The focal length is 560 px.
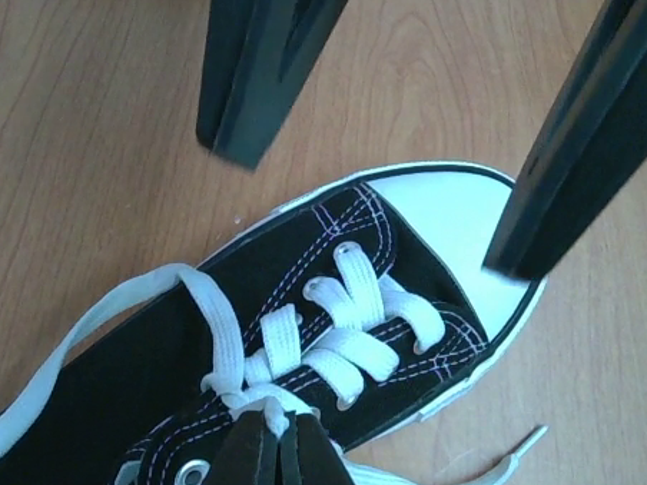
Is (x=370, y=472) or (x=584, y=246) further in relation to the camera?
(x=584, y=246)

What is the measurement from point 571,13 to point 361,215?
20.4 cm

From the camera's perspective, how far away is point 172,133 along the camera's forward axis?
23.9 cm

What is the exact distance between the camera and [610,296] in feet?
0.815

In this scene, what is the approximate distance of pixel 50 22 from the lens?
0.819 feet

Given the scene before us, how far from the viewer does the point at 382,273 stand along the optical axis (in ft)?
0.592

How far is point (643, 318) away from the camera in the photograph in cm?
24.7

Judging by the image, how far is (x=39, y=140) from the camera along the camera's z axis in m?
0.227

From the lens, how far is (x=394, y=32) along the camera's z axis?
284 mm

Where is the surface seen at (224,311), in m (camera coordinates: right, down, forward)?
(-0.030, 0.020, 0.165)

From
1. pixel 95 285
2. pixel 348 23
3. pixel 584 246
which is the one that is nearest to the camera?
pixel 95 285

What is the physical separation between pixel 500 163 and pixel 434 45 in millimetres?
71

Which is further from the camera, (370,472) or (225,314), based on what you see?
(370,472)

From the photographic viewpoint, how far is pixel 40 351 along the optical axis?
0.196 m

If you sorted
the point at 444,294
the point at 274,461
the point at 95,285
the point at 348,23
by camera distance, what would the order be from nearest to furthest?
the point at 274,461
the point at 444,294
the point at 95,285
the point at 348,23

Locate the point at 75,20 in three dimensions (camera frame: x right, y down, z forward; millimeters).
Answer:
(-116, -104, 252)

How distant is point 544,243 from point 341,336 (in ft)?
0.328

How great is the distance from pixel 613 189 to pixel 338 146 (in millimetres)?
193

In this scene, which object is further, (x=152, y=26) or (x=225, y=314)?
(x=152, y=26)

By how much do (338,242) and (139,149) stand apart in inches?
4.10

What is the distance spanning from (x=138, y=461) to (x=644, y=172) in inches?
10.19

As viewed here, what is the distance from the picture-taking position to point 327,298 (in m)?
0.169

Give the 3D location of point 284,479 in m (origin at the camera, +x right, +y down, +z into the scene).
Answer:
(-0.005, 0.031, 0.072)
